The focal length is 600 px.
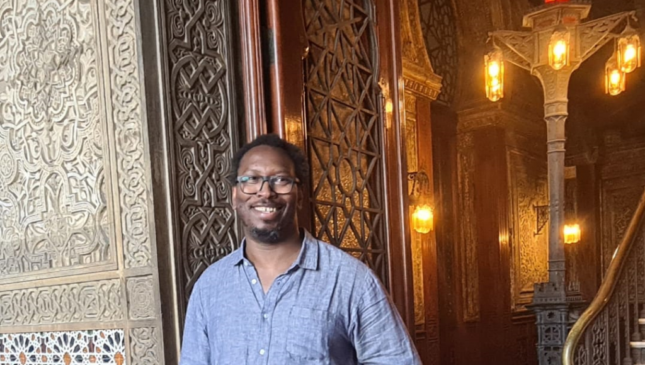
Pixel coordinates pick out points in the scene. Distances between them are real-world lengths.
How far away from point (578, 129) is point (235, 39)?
28.3 ft

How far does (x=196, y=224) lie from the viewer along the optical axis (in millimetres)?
1921

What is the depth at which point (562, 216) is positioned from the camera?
17.8 feet

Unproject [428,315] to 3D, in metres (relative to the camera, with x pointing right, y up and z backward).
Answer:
(1.05, -1.32, -5.91)

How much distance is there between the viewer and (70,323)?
2100 millimetres

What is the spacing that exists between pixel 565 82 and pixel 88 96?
4.32 m

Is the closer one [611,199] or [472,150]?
[472,150]

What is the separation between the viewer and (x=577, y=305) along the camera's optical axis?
219 inches

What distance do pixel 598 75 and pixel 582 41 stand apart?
3.59m

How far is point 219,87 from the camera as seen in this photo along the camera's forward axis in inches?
80.7

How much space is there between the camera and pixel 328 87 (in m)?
2.38

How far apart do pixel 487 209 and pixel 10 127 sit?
581 cm

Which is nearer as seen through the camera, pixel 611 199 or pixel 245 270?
pixel 245 270

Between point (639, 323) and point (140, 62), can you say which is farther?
point (639, 323)

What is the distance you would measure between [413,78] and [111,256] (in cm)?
429

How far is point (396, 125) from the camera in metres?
2.69

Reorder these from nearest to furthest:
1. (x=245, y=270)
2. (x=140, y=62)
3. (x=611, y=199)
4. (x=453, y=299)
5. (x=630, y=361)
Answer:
(x=245, y=270)
(x=140, y=62)
(x=630, y=361)
(x=453, y=299)
(x=611, y=199)

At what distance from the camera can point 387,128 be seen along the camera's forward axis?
2645mm

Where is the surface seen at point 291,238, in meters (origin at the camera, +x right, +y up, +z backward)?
(-0.08, -0.15, -1.54)

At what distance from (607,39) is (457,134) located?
2382mm

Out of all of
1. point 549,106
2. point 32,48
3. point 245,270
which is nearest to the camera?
point 245,270

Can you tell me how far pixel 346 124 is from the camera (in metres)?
2.47

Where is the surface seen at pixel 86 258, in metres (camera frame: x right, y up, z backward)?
(-0.83, -0.27, -2.09)
